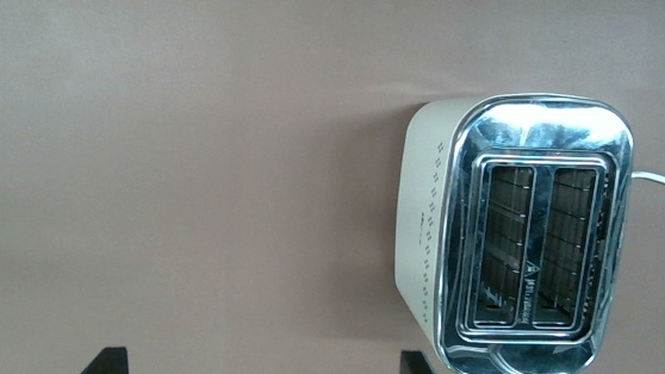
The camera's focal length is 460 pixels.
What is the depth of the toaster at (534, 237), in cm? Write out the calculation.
True span ≈ 20.7 cm
Endpoints: (397, 226), (621, 245)
Apparent span = √((621 - 397)² + (245 - 226)²) = 225 px
Depth = focal length · true span / apparent span = 460 · 20.7 / 225 = 42.3 cm
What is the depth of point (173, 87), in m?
0.522
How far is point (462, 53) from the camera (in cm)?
52.3
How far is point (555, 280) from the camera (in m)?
0.413
